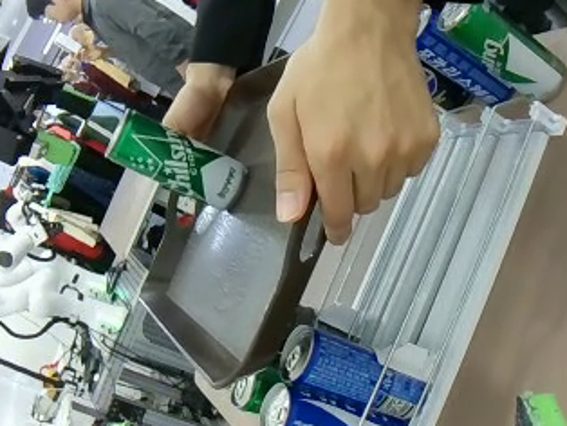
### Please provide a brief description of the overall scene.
A person's hands are holding a dark tray with a green and silver can at its edge, beside a light-coloured rack. Further blue and green cans are visible near both ends of the rack. The background is a cluttered indoor area containing various equipment and another person.

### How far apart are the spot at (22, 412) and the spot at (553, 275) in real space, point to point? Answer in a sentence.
Between the spot at (22, 412) and the spot at (553, 275), the distance is 273.5 centimeters.

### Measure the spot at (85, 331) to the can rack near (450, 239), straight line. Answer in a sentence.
The real-world distance between the spot at (85, 331) and the can rack near (450, 239) is approximately 259.2 centimeters.

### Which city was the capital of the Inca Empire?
The capital of the Inca Empire was Cusco.

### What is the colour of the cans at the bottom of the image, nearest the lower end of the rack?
Mostly blue, with some green

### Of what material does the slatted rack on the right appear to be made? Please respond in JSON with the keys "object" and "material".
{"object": "slatted rack", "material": "plastic and metal"}

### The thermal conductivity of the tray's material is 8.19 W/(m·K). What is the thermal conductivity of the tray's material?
8.19 W/(m·K)

